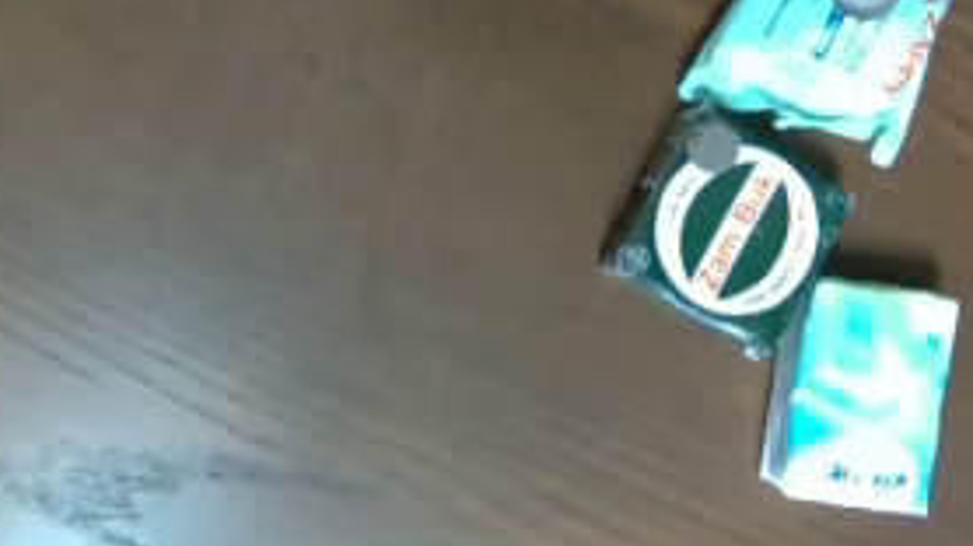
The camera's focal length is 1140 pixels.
> Does the green packet at column 726, row 229 fit in 0.09 metres of space side to side?
(A) No
(B) Yes
B
> In this picture, how far from the camera is the green packet at column 726, row 229?
(A) 0.377 metres
(B) 1.966 metres
(C) 0.654 metres
(D) 1.134 metres
A
